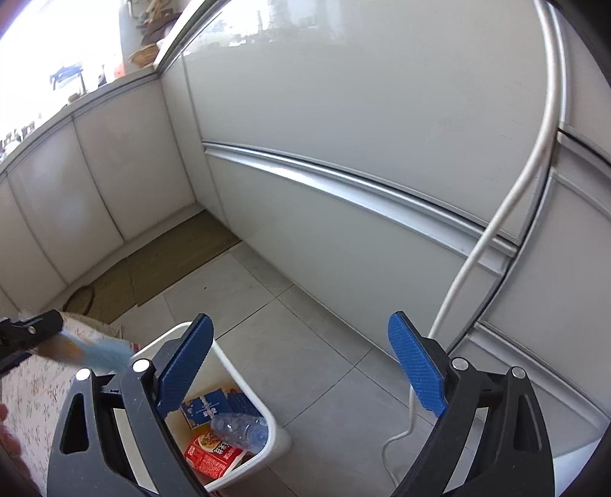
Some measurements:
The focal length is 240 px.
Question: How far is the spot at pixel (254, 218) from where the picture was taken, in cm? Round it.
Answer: 56 cm

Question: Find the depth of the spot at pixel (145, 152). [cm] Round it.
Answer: 75 cm

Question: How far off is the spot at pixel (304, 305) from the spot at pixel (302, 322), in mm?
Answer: 54 mm

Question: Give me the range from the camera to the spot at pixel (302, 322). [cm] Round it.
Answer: 58 cm

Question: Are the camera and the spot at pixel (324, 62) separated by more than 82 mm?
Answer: Yes

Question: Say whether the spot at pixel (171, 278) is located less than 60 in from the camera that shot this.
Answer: Yes

